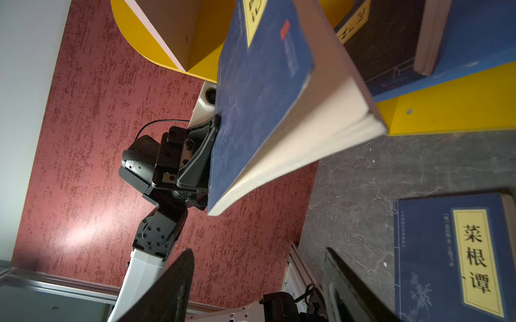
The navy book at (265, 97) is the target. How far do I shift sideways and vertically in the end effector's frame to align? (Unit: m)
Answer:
0.006 m right / 0.074 m up
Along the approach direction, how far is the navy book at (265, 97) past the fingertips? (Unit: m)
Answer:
0.017 m
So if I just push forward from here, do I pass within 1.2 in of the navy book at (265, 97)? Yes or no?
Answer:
no
